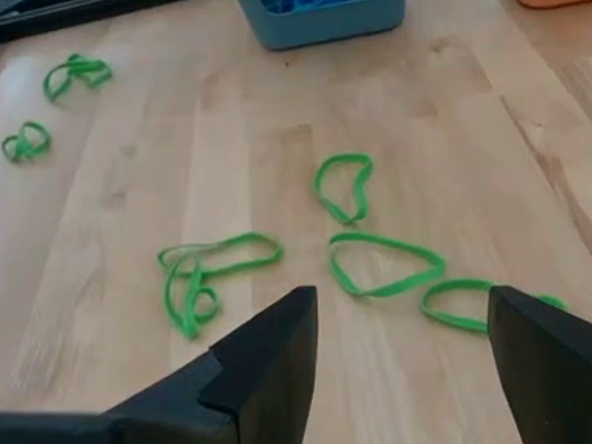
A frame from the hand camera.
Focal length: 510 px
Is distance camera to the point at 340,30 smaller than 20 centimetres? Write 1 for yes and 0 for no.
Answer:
0
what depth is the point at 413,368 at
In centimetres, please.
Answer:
roughly 23.8 centimetres
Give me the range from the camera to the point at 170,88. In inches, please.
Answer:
roughly 18.6 inches
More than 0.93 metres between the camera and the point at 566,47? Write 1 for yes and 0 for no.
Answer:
0
